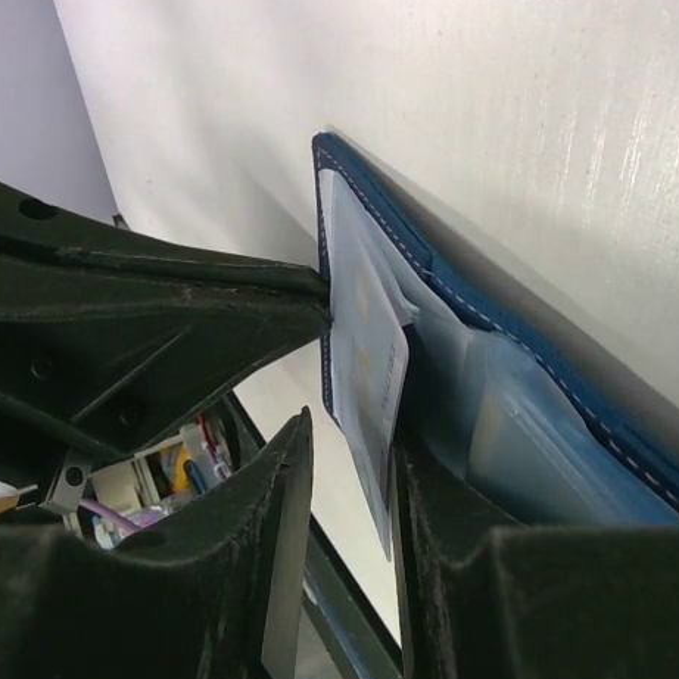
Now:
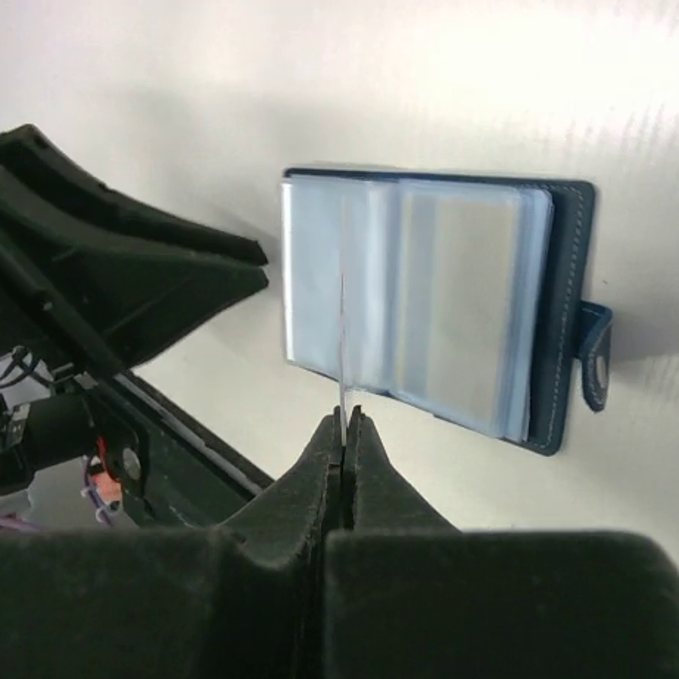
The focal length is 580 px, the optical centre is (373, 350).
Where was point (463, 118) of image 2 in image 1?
[556, 139]
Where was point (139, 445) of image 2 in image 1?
[226, 435]
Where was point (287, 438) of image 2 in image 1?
[340, 520]
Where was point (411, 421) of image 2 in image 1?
hidden
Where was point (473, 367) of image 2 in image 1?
hidden
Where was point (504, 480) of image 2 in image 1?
out of view
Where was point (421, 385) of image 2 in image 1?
hidden
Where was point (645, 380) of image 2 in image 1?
out of view
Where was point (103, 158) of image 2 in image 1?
[139, 103]
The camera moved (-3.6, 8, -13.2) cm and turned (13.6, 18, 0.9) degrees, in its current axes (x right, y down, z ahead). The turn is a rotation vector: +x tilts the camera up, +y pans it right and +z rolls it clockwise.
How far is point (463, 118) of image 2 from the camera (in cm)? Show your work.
In image 1: (556, 139)
Lens distortion: small
Without the rotation = (556, 139) rotated by (-13.6, -18, -0.9) degrees = (361, 291)
Parallax in y = 291 - 118 = 173 px
Pixels from centre = 291 - 350 = -59 px
Depth = (focal length · move down - pixels from centre · move ahead) / parallax = (580 · 8 - (-59) · (-13.2)) / 173 = (4640 - 778.8) / 173 = 3861.2 / 173 = 22.3 cm
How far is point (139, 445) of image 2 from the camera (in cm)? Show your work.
In image 1: (226, 435)
Lens distortion: small
Without the rotation = (226, 435) rotated by (-13.6, -18, -0.9) degrees = (-11, 615)
Parallax in y = 615 - 445 = 170 px
Pixels from centre = 615 - 350 = 265 px
Depth = (focal length · move down - pixels from centre · move ahead) / parallax = (580 · 8 - 265 · (-13.2)) / 170 = (4640 - (-3498)) / 170 = 8138 / 170 = 47.9 cm
